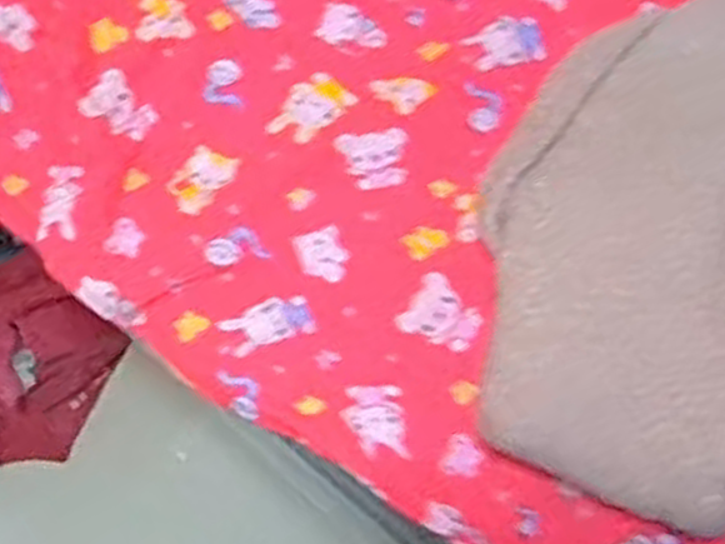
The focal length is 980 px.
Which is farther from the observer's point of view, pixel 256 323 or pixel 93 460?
pixel 93 460

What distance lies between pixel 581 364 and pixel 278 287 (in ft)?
0.76

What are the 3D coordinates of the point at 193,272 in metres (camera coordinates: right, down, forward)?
(-0.124, 0.001, 0.728)

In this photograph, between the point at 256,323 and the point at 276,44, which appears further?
the point at 276,44

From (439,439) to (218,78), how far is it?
0.33m

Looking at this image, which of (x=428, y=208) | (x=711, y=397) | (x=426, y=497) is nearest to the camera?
(x=711, y=397)

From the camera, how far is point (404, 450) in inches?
26.28

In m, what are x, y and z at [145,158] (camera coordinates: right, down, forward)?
(-0.162, -0.085, 0.747)

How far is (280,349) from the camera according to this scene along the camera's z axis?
0.70 meters

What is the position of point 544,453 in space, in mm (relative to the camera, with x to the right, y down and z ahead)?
(116, 115, 614)

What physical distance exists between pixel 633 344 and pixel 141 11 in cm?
44.5

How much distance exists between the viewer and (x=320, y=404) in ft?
2.23

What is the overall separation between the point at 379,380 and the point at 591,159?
213mm

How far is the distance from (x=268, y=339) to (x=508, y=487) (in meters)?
0.20

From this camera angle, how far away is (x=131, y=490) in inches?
47.29

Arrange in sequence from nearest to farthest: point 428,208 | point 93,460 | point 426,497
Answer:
point 426,497 → point 428,208 → point 93,460

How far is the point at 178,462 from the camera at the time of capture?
117.9 cm

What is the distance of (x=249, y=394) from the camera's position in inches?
27.17

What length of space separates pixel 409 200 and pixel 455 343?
0.376ft

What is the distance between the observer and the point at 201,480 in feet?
3.85

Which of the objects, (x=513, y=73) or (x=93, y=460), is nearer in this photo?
(x=513, y=73)

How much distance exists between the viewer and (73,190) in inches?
28.94

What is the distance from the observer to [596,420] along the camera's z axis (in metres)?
0.61
